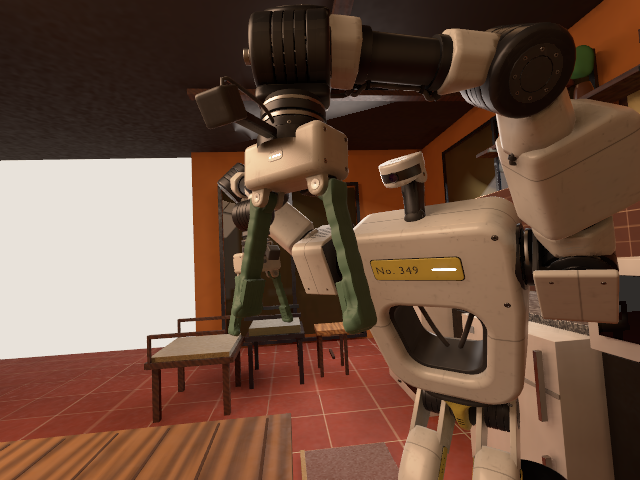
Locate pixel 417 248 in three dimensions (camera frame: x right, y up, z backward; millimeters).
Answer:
(213, -19, -689)

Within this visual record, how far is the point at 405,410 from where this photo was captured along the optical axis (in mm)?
2642

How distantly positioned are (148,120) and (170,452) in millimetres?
3945

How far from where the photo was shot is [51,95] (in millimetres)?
3139

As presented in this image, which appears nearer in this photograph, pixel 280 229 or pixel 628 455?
pixel 280 229

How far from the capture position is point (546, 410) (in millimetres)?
1368

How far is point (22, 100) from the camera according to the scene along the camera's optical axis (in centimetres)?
320.3

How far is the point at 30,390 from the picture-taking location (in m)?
3.514

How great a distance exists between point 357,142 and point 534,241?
4.506 meters

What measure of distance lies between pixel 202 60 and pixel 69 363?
450.6 centimetres

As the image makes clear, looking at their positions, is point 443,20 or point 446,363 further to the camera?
point 443,20

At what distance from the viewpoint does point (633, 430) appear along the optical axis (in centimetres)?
124.5

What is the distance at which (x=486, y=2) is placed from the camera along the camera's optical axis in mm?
2237

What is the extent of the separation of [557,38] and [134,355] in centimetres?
565.4

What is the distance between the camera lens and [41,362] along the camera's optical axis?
458.8 centimetres

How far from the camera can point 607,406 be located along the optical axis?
4.409ft

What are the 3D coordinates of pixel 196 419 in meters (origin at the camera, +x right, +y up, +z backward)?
(-1.042, -1.515, -2.666)

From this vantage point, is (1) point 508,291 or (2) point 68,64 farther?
(2) point 68,64

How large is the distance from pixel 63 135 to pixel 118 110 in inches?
48.07

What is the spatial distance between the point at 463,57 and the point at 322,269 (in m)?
0.590

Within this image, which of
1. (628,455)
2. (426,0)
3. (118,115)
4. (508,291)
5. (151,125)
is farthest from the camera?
(151,125)

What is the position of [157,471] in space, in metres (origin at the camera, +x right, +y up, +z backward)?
(-0.371, -0.528, -0.721)

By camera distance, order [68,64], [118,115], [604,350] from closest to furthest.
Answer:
[604,350]
[68,64]
[118,115]
